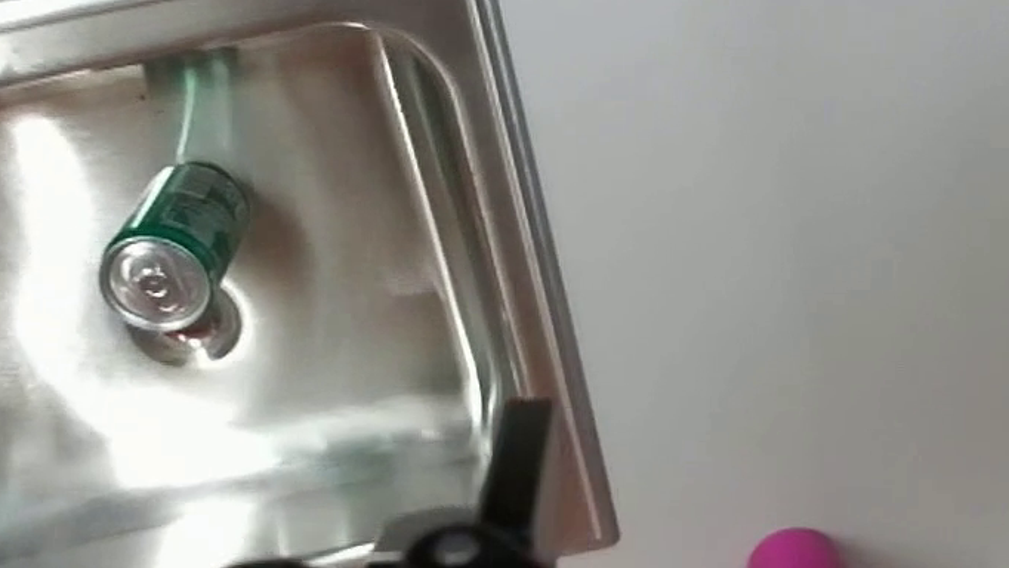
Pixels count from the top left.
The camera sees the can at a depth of 547 mm.
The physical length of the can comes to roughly 100 mm.
